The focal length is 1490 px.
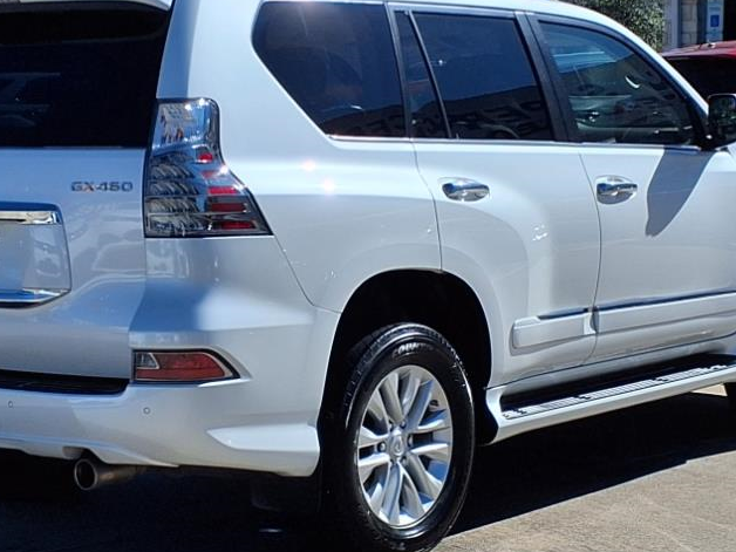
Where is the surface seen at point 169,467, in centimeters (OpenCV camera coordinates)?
(-58, 56, 437)

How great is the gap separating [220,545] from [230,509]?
0.47m

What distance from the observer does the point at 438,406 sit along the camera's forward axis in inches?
198

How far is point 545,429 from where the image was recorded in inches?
278

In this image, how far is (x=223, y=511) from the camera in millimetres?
5708

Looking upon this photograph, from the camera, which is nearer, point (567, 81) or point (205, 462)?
point (205, 462)

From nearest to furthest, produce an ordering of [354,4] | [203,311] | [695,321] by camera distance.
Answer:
[203,311] → [354,4] → [695,321]

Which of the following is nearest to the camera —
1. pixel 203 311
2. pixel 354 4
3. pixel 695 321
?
pixel 203 311

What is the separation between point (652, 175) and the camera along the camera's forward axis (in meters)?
5.97

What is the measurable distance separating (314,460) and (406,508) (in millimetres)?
590

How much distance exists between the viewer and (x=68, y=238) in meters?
4.37

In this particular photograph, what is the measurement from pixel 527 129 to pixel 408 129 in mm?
671

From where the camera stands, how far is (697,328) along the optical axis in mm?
6200

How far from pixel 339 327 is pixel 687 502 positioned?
5.87ft

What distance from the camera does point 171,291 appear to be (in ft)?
14.0

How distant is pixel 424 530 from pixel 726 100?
2.40 m

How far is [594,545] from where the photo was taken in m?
5.22

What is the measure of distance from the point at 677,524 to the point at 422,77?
1864 millimetres

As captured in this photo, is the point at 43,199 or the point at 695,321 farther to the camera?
the point at 695,321

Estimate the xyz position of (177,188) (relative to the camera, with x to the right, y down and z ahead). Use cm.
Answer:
(-55, -25, 428)

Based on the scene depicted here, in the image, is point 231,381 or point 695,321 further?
point 695,321

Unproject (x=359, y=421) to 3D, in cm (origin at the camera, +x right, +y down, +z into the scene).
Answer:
(-3, 46, 471)

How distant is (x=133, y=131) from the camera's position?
438 centimetres
